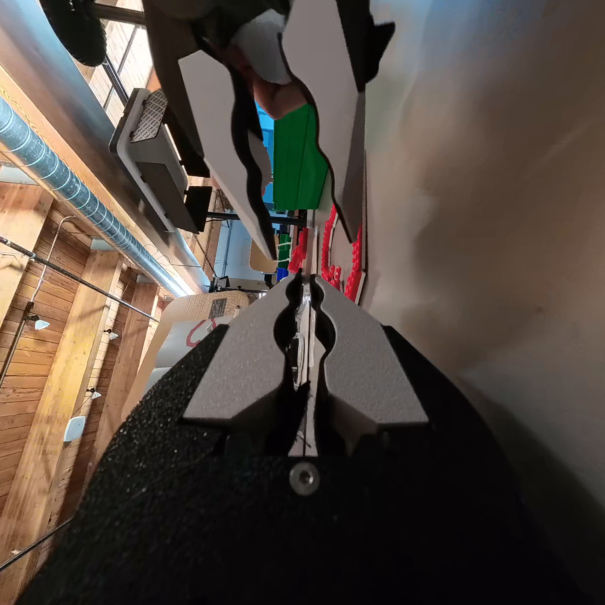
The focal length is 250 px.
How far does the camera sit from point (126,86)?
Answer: The camera is 152 in from point (126,86).
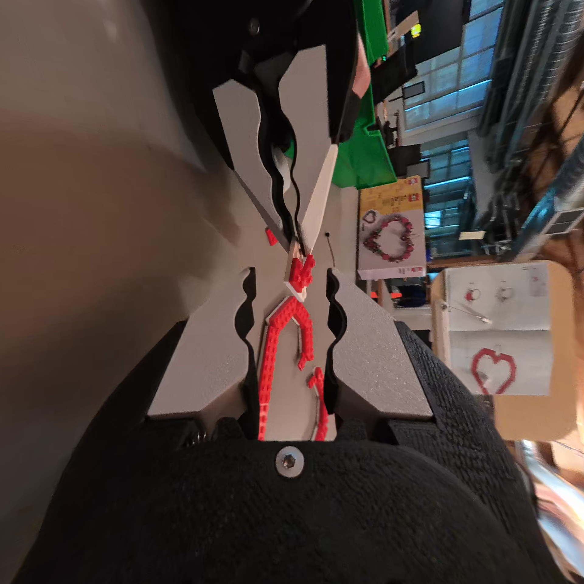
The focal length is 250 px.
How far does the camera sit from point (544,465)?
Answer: The camera is 177 in from point (544,465).
